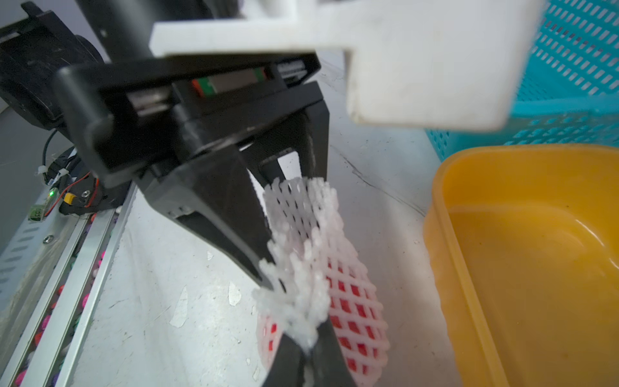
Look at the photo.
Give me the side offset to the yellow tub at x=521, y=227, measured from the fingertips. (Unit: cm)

19.1 cm to the right.

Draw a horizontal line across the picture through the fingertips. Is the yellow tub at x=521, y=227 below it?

No.

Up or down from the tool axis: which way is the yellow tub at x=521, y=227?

Down.

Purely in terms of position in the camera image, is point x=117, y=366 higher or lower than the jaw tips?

Lower.

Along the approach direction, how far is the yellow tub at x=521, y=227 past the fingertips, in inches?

3.8 in.

